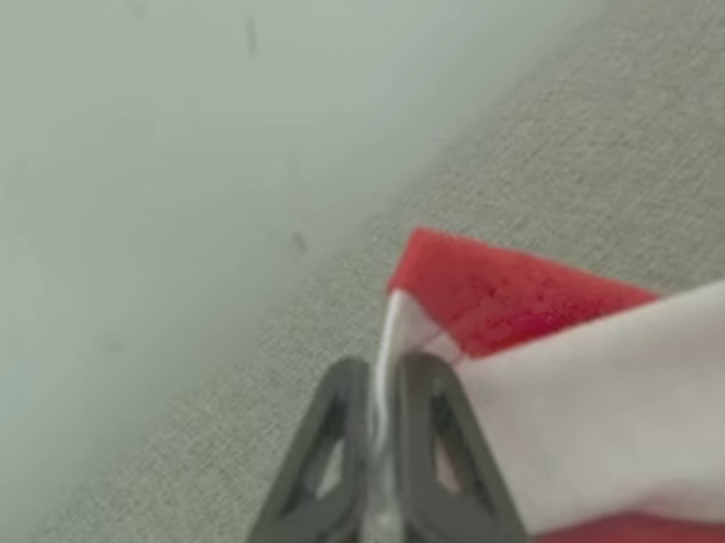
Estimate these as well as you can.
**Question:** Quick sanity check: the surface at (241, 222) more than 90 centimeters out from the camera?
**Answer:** nope

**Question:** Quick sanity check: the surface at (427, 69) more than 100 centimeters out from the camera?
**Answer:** nope

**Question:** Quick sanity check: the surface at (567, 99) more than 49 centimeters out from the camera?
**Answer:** nope

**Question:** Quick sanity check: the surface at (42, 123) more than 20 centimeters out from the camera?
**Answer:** yep

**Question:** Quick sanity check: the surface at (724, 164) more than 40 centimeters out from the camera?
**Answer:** nope

